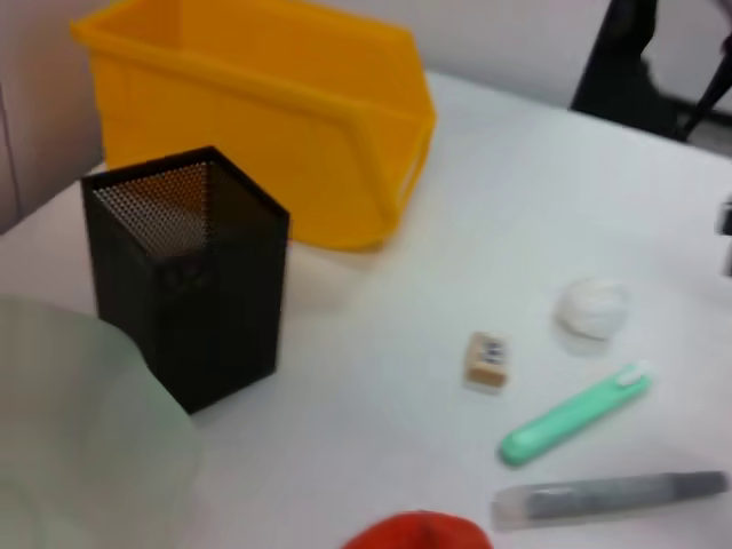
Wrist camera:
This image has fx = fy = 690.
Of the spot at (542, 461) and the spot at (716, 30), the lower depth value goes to the spot at (542, 461).
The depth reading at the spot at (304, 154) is 43.2 centimeters.
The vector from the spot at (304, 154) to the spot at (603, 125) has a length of 40.3 centimeters.
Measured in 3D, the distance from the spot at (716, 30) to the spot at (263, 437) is 232.8 centimeters.
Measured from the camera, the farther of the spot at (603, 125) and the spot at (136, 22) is the spot at (603, 125).
